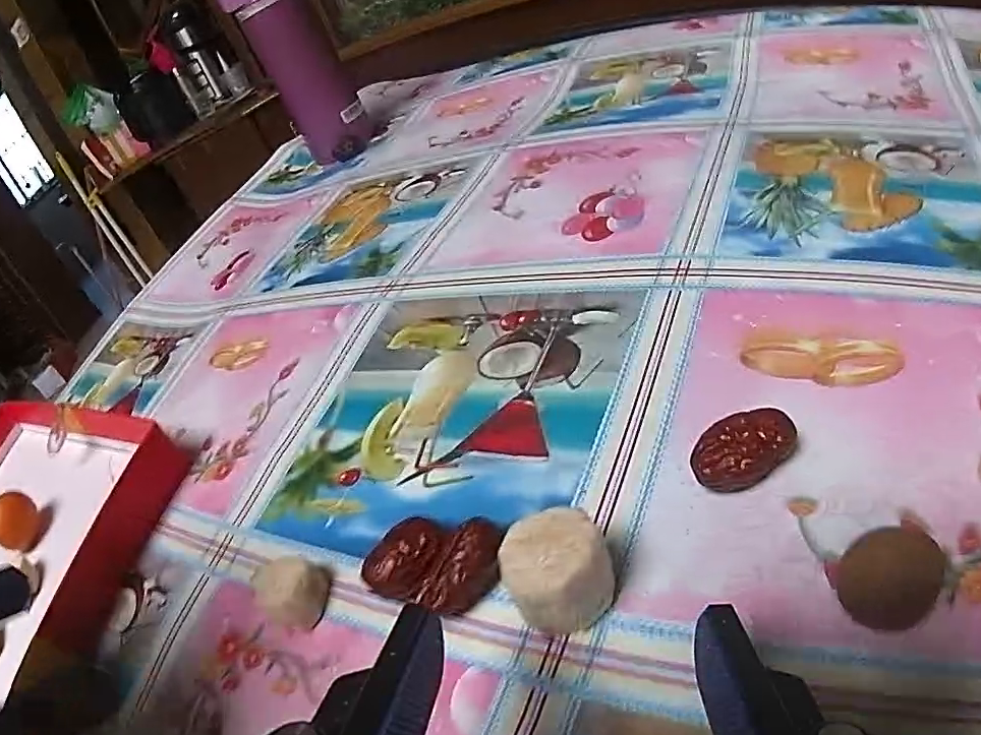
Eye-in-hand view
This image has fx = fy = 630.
Can I get the width of the single date at (744, 447)? (Unit: centimeters) Roughly is fine.
Answer:
2
The purple flask at (291, 64) and the red-rimmed white tray at (108, 522): which of them is farther from the lens?
Answer:
purple flask
how far the single date at (744, 447) from the red-rimmed white tray at (108, 522)
(Unit: centimeters) Roughly is fine.
Answer:
24
Could a parallel gripper set to 5.1 cm close around the pale cylinder at (558, 567)?
Answer:
yep
How do the single date at (744, 447) and the brown round fruit at (891, 579) compare, which is closer to the camera?
Answer:
brown round fruit
